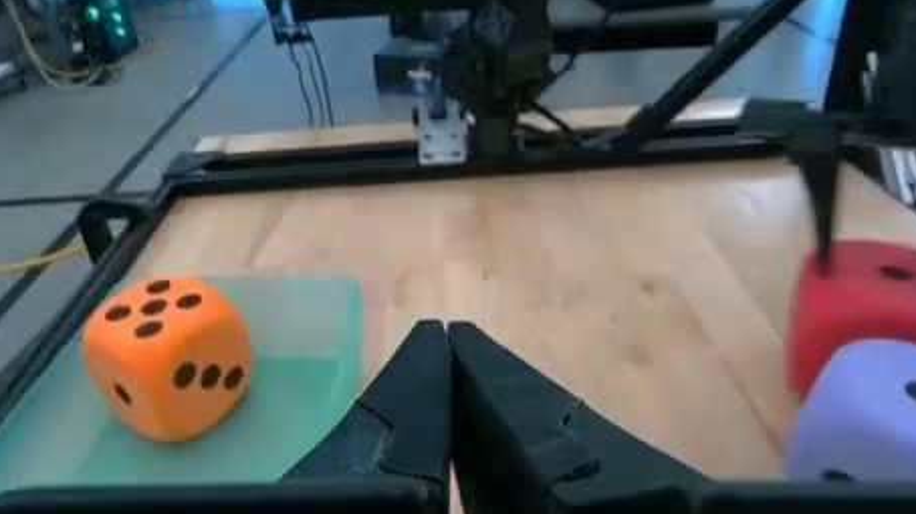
Q: Which side edge of the image is the translucent green tray at pixel [59, 444] close to, right or left? Return JSON.
A: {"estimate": "left"}
Q: In a horizontally flipped print of this photo, which half, right or left, should you tell a friend to check for the part of the translucent green tray at pixel [59, 444]? Return JSON.
A: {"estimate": "right"}
